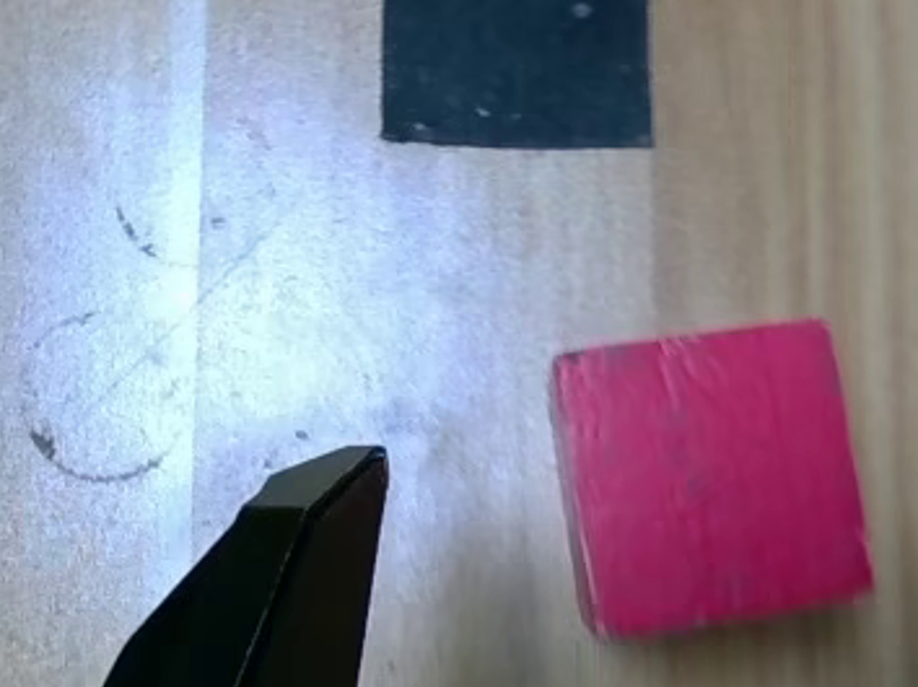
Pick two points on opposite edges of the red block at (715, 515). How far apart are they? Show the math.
Actual span ≈ 4.0 cm
Opposite edges: (687, 336), (733, 623)
Span in pixels = √((733 - 687)² + (623 - 336)²) = 291 px
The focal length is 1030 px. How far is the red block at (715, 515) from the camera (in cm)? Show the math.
Depth = focal length · actual span / span in pixels = 1030 · 4.0 / 291 = 14.2 cm
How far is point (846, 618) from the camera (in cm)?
17.3
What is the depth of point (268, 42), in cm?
18.6
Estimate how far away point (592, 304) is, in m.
0.184
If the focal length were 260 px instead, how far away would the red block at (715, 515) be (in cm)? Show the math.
Depth = focal length · actual span / span in pixels = 260 · 4.0 / 291 = 3.6 cm
